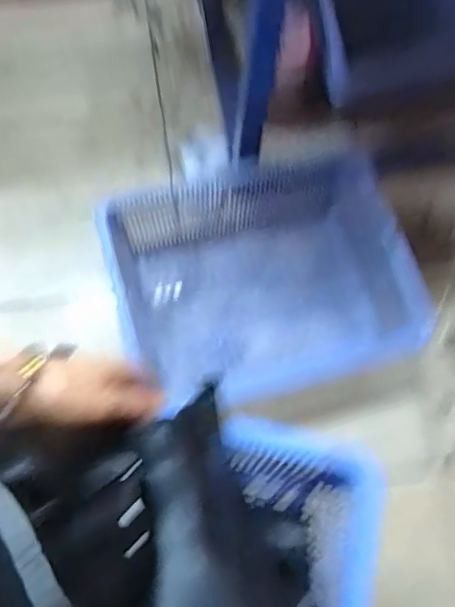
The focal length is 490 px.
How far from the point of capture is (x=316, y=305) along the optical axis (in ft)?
3.09

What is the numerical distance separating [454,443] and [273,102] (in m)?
0.70

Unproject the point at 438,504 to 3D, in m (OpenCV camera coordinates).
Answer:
(0.350, 0.333, 0.806)

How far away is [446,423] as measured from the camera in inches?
34.86

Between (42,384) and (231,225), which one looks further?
(231,225)

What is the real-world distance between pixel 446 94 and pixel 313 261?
39.4cm

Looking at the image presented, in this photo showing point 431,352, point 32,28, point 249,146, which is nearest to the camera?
point 249,146

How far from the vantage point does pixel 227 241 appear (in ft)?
3.09

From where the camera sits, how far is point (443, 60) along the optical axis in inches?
34.55

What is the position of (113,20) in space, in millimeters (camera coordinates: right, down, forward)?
(-255, -634, 1087)

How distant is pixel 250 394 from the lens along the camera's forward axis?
86.1cm

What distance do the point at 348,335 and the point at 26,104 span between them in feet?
2.83

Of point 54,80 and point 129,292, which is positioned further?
point 54,80

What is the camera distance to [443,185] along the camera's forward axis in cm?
97.1

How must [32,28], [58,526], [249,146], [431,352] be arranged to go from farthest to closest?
1. [32,28]
2. [431,352]
3. [249,146]
4. [58,526]

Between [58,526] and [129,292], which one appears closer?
[58,526]

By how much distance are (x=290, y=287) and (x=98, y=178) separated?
485mm

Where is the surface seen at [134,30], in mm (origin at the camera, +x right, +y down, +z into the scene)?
(-208, -613, 1090)

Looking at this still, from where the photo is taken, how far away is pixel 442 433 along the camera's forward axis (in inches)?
34.56

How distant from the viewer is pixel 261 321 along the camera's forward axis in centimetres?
92.7

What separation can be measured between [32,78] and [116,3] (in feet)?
0.82

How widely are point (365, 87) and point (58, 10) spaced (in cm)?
70.0

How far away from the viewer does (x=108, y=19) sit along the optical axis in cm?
108.7
